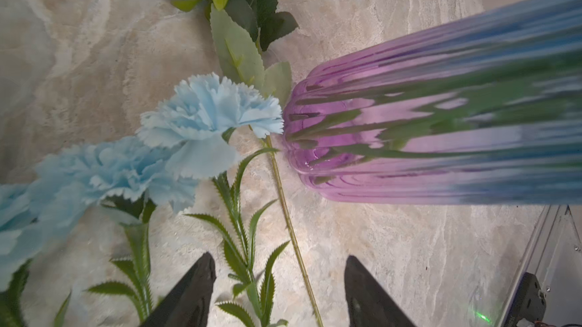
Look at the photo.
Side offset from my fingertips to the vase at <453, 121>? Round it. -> 0.07 meters right
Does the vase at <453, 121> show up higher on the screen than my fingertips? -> yes
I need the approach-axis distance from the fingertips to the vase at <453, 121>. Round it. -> 0.02 meters
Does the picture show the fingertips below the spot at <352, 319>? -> no
